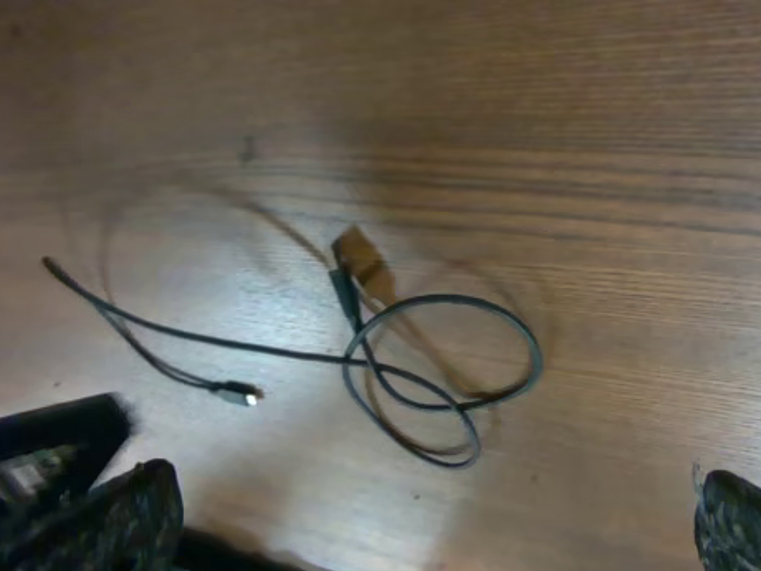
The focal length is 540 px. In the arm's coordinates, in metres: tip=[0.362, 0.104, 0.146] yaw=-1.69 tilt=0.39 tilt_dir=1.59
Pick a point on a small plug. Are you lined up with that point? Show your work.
Small plug: pixel (240, 394)
Where the gripper would land: (586, 222)
Offset right in the image ≈ -0.216 m
Offset up in the image ≈ -0.156 m
Image right, in the arm's axes = (cos(yaw), sin(yaw)) = (cos(-1.69), sin(-1.69)) = (-0.119, -0.993)
Image up, in the arm's axes = (-sin(yaw), cos(yaw)) = (0.993, -0.119)
Move = offset right · image right + offset up · image up = -0.216 · (-0.119, -0.993) + (-0.156) · (0.993, -0.119) = (-0.129, 0.233) m
Target = tip + move = (0.362, 0.104) + (-0.129, 0.233) = (0.233, 0.337) m
Length of the move = √((-0.129)² + 0.233²) = 0.266 m
Lined up (within 0.02 m)? 0.266 ≥ 0.02, so no
